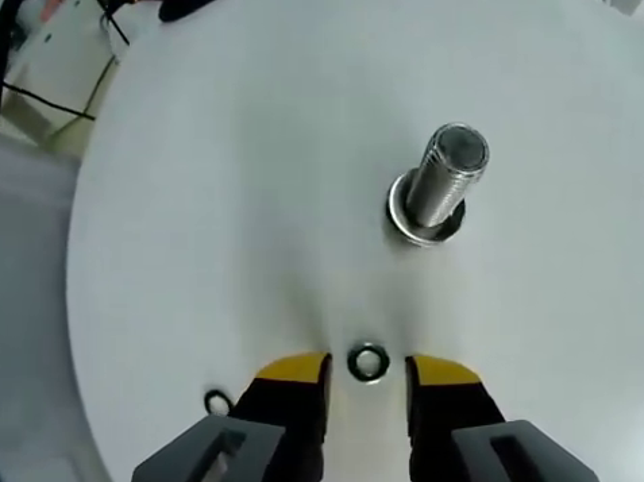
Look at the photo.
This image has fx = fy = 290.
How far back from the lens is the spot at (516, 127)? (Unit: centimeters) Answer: 14.2 cm
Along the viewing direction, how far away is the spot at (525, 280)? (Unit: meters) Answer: 0.121 m
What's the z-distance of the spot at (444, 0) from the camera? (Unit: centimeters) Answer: 18.2 cm
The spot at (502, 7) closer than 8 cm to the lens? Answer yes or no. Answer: no
